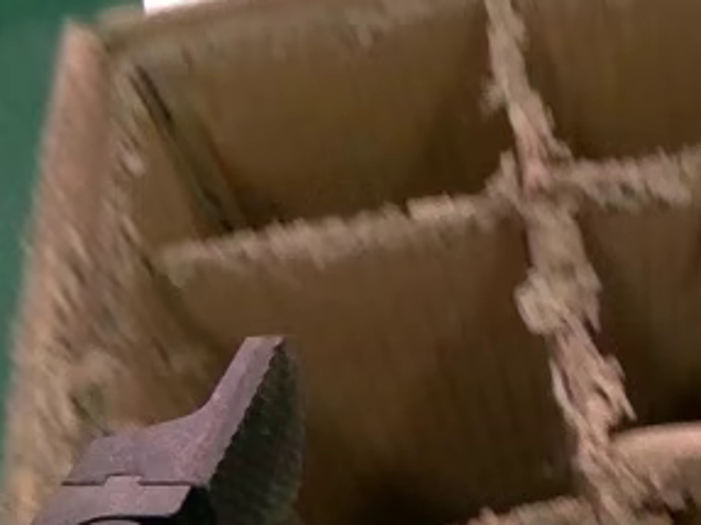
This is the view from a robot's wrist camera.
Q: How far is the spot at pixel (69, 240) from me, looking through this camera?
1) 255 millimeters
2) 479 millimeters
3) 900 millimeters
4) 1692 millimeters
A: 1) 255 millimeters
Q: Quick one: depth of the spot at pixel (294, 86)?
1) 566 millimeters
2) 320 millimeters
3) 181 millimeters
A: 2) 320 millimeters
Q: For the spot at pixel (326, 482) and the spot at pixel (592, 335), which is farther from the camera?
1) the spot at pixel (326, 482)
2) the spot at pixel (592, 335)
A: 1) the spot at pixel (326, 482)
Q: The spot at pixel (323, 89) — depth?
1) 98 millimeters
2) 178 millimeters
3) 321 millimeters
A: 3) 321 millimeters
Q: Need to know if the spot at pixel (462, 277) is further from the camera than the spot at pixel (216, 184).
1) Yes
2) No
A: 2) No
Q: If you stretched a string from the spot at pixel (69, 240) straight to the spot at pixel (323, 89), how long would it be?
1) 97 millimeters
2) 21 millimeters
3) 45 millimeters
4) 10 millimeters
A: 1) 97 millimeters
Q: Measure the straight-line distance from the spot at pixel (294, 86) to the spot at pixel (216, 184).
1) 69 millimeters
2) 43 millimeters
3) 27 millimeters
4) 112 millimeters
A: 2) 43 millimeters
